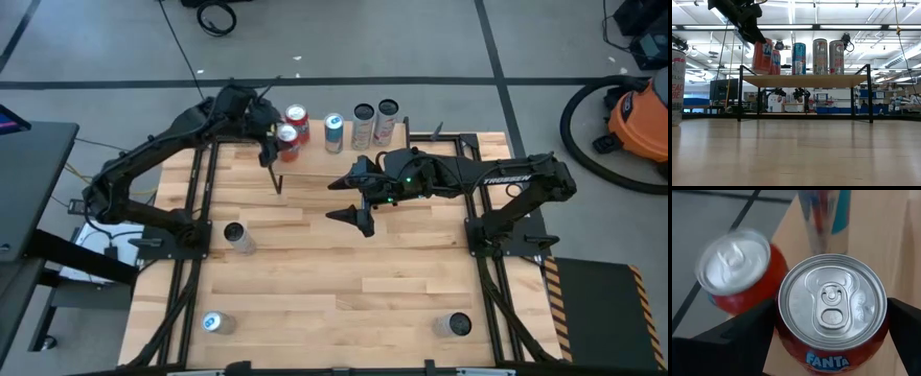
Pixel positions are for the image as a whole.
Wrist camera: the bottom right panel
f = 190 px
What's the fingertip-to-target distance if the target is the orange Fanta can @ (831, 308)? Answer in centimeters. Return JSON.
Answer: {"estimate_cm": 2.1}
